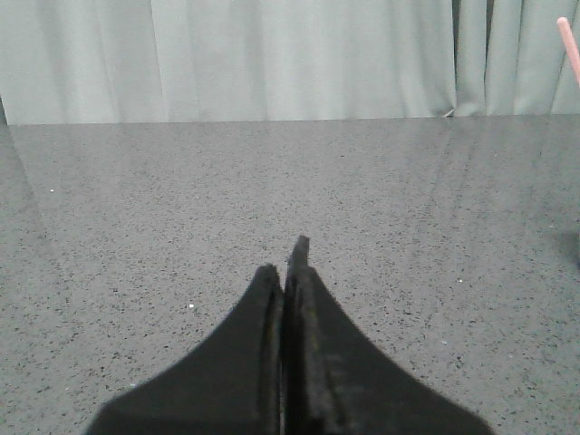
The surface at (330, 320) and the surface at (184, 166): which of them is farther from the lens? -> The surface at (184, 166).
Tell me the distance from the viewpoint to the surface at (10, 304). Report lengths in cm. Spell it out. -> Thirty-seven centimetres.
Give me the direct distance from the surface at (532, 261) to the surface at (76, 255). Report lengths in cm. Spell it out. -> Forty-three centimetres.
